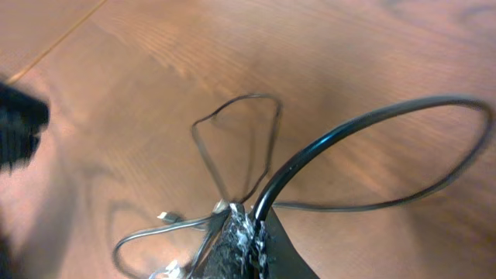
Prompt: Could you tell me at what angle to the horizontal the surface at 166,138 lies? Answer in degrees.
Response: 0

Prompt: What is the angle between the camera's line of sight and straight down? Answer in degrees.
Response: 35

